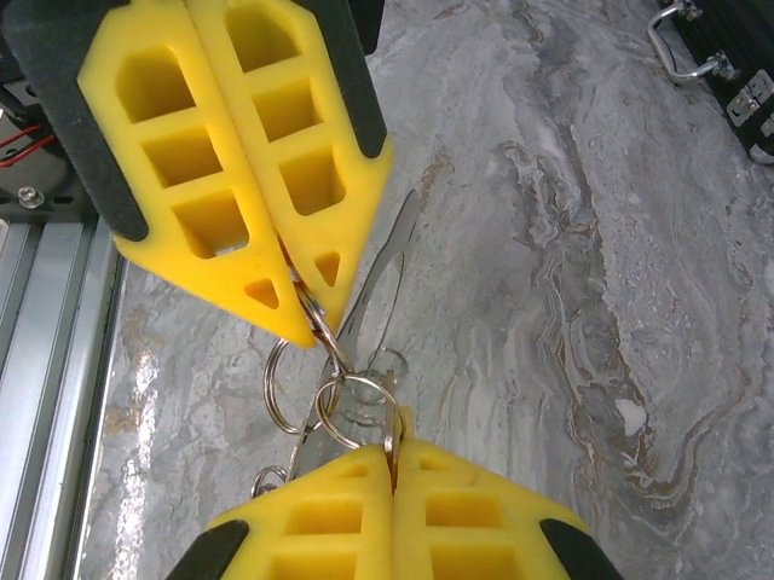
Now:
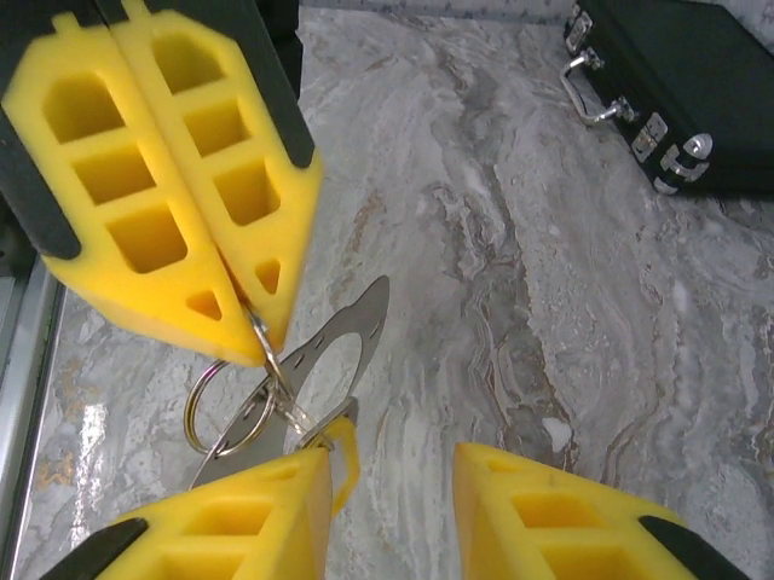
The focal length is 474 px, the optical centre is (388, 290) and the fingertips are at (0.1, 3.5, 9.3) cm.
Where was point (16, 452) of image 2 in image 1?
[86, 397]
